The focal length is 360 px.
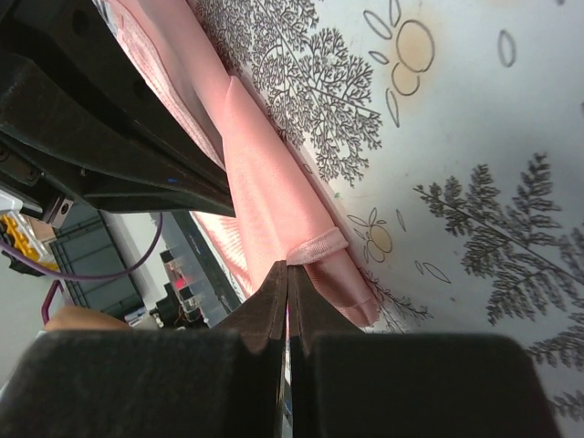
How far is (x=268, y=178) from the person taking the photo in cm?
14.2

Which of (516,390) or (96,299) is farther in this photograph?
(96,299)

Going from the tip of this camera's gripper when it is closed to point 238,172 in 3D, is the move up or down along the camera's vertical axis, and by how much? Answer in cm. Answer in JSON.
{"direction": "up", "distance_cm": 4.0}

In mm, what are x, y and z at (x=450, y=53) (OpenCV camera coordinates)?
(32, -34, 72)

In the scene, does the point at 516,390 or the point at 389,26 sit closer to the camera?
the point at 516,390

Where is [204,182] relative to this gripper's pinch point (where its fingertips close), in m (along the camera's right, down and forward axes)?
(-0.041, -0.039, 0.023)

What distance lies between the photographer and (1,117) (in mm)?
101

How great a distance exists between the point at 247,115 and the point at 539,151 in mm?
107

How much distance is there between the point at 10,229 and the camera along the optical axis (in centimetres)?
233.7

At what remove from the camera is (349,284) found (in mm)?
136

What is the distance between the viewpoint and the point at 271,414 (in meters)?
0.06

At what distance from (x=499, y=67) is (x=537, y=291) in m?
0.05

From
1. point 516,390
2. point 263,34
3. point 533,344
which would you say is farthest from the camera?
point 263,34

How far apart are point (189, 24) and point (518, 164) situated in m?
0.15

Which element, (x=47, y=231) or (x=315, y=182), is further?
(x=47, y=231)

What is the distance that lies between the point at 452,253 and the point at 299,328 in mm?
46

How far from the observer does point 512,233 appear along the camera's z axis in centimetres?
7.7

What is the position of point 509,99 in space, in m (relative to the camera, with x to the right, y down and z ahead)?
(0.041, -0.023, 0.066)

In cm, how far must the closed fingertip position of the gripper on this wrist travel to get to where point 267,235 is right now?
1.7

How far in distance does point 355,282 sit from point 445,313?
0.04 metres

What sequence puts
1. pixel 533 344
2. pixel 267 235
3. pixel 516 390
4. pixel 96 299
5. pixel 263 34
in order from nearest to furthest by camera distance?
pixel 516 390 < pixel 533 344 < pixel 263 34 < pixel 267 235 < pixel 96 299

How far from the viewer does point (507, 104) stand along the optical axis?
2.63 inches

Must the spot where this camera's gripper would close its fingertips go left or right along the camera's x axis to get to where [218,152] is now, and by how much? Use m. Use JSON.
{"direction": "left", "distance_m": 0.038}

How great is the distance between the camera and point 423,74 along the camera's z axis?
7.9cm

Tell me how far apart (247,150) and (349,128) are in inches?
1.96

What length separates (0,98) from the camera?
100 millimetres

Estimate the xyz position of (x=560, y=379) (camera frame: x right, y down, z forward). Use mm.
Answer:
(63, 36, 83)
